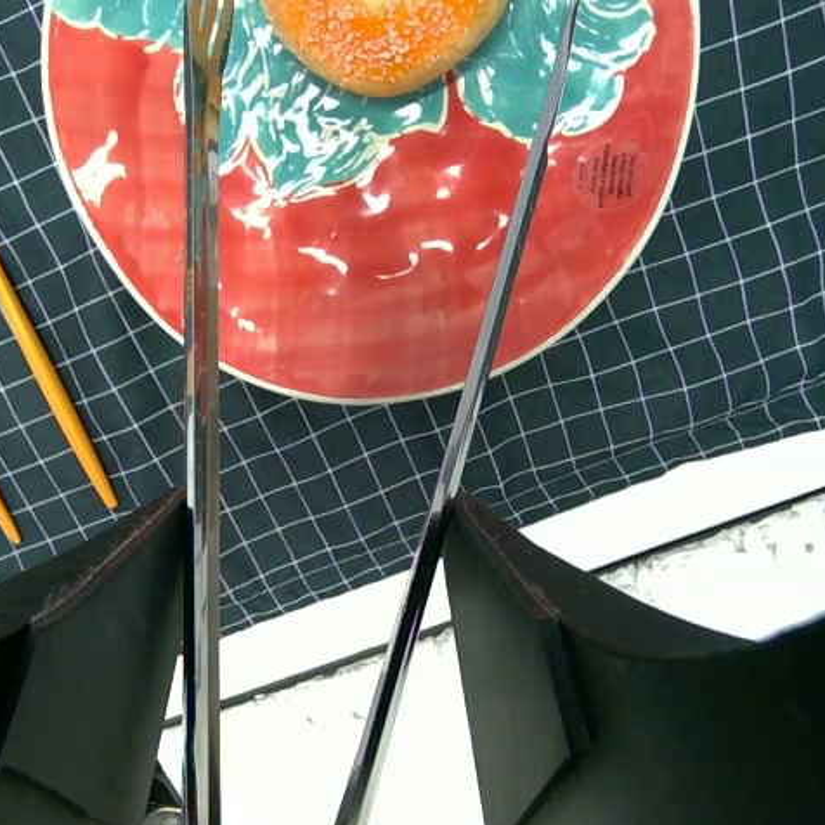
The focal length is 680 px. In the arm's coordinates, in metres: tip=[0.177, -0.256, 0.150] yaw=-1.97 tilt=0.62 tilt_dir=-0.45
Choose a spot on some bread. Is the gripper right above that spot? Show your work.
Bread: at (375, 47)
Spot straight below the gripper: (322, 397)
Offset right in the image ≈ 0.016 m
Offset up in the image ≈ 0.113 m
Image right, in the arm's axes = (cos(yaw), sin(yaw)) = (cos(-1.97), sin(-1.97)) = (-0.389, -0.921)
Image up, in the arm's axes = (-sin(yaw), cos(yaw)) = (0.921, -0.389)
Move = offset right × image right + offset up × image up = 0.016 × (-0.389, -0.921) + 0.113 × (0.921, -0.389) = (0.098, -0.059) m
Target = tip + move = (0.177, -0.256) + (0.098, -0.059) = (0.275, -0.315) m
Length of the move = √(0.098² + (-0.059)²) = 0.114 m
Lined up (within 0.02 m)? 0.114 ≥ 0.02, so no
